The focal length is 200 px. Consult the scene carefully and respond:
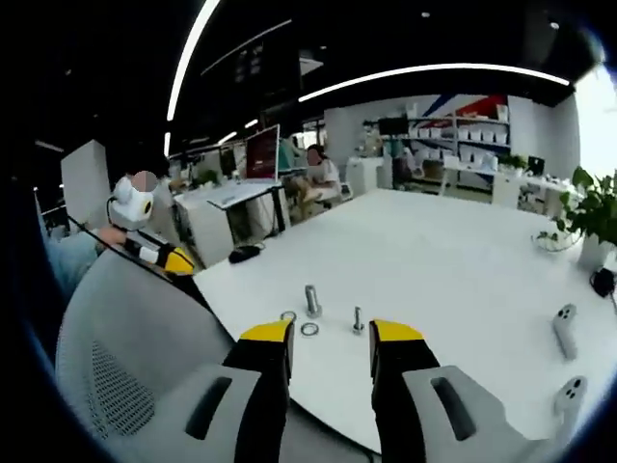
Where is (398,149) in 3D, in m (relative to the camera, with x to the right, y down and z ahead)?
(1.698, -1.896, 4.146)

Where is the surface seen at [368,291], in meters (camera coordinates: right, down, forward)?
(0.098, 0.129, 0.427)

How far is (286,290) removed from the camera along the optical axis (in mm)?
467

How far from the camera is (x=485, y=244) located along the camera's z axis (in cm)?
51.4

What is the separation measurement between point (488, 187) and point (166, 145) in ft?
28.474

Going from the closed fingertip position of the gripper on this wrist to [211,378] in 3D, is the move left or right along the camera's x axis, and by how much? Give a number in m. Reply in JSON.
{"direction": "left", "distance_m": 0.050}

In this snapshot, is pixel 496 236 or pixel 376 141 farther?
pixel 376 141

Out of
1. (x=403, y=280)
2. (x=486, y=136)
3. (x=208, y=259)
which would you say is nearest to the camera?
(x=403, y=280)

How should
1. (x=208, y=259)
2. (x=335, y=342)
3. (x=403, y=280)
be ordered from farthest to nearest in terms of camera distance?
(x=208, y=259)
(x=403, y=280)
(x=335, y=342)

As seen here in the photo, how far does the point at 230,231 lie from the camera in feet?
7.789

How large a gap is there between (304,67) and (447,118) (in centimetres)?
402.3

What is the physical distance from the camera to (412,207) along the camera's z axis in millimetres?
916

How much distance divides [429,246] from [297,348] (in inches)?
18.74

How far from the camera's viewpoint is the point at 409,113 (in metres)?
4.899

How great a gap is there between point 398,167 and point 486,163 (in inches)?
91.30

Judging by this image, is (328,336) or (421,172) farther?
(421,172)

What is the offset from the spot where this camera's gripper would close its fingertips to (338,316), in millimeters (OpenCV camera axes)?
(18, 107, 242)

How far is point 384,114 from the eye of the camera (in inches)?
200.00

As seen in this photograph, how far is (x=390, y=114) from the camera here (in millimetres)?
5017

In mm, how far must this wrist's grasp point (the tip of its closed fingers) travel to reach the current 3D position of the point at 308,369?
213

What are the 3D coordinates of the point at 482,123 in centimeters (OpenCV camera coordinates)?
(412.7, -282.7, 351.9)

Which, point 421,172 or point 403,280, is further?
point 421,172

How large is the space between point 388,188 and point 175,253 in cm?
461.6

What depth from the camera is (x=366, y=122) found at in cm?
508.0

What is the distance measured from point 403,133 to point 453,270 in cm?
420.6

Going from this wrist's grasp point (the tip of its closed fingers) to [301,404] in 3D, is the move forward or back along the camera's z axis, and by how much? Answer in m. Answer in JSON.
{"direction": "forward", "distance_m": 0.080}

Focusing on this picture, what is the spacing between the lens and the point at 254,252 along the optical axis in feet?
2.130
